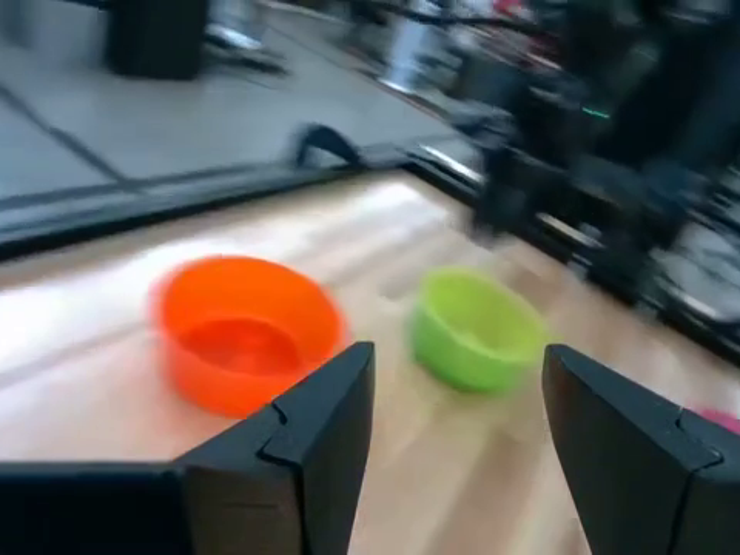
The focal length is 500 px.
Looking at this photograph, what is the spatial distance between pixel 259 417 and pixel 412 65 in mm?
6062

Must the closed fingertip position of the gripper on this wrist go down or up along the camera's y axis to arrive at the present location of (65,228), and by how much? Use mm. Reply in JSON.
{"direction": "up", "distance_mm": 54}

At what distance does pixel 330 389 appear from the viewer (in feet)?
0.269

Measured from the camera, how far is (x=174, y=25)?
3112mm

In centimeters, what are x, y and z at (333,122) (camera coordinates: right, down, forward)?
(-26.2, -116.6, 381.7)

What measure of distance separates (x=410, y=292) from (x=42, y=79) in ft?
9.632

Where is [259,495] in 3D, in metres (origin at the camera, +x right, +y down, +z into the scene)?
(-0.011, 0.021, 0.050)

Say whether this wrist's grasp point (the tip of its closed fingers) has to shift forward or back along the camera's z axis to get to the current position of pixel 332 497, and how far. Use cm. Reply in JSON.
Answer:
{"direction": "back", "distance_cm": 3.3}

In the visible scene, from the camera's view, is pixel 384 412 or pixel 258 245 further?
pixel 258 245

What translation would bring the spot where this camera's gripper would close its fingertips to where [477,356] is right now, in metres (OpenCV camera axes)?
(0.061, 0.041, 0.270)

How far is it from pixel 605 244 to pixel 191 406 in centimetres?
61.1

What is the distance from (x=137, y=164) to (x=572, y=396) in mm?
2519

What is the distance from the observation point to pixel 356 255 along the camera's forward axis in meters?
0.517

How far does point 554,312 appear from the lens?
1.858 ft

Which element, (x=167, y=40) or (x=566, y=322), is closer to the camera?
(x=566, y=322)

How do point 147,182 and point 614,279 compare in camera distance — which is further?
point 147,182

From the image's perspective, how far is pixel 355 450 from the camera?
0.087 metres

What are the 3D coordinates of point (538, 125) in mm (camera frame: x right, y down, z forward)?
(136, -122, 390)

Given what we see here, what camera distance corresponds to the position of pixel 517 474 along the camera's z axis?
1.114 ft

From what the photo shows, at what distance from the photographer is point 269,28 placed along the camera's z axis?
497.7 cm

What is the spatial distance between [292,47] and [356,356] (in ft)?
18.215

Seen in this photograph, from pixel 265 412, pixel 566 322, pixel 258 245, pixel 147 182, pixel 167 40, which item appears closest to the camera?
pixel 265 412

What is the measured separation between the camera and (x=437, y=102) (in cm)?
570.4

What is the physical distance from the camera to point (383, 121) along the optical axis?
14.065 ft

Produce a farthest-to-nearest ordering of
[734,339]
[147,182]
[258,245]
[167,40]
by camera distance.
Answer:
[167,40] → [147,182] → [734,339] → [258,245]

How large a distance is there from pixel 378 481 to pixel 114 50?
134.39 inches

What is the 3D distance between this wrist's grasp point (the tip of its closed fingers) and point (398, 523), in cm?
21.1
